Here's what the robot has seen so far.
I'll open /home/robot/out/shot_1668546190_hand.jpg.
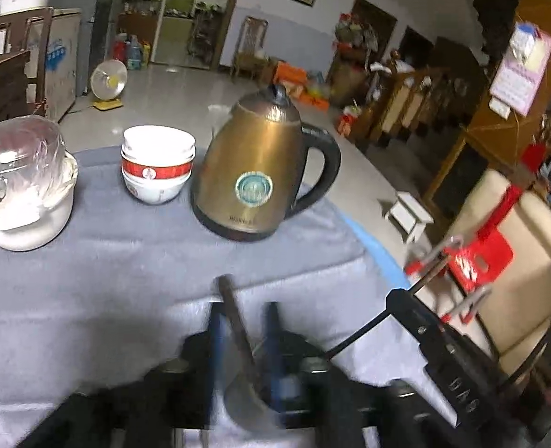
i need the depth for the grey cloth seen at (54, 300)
about 26.6 centimetres
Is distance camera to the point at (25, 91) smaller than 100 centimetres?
yes
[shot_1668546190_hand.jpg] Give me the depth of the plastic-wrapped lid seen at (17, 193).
about 23.2 centimetres
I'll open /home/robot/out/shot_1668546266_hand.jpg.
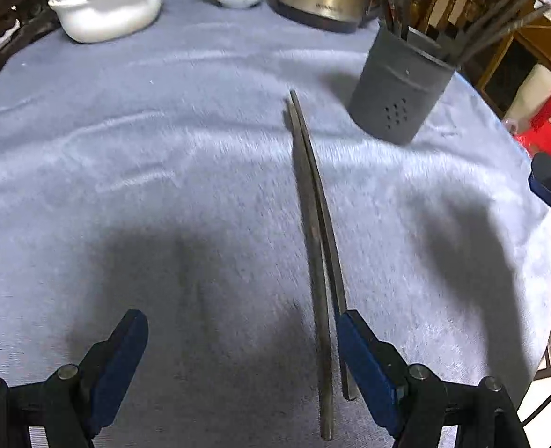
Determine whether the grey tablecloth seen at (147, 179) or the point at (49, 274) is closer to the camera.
the point at (49, 274)
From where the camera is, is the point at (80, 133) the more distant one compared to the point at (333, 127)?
no
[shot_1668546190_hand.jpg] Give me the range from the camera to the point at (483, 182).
about 148.6 centimetres
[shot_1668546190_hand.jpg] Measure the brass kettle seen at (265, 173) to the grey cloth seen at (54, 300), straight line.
about 32.8 centimetres
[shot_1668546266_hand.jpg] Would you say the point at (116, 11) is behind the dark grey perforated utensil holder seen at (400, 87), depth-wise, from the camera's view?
yes
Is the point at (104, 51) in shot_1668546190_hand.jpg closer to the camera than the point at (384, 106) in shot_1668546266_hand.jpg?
no
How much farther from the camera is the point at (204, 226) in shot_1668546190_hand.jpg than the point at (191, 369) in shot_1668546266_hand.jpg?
32.5 centimetres
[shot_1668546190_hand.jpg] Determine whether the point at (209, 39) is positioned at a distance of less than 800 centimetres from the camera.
yes
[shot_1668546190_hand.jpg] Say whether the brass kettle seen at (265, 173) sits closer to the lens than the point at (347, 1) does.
yes
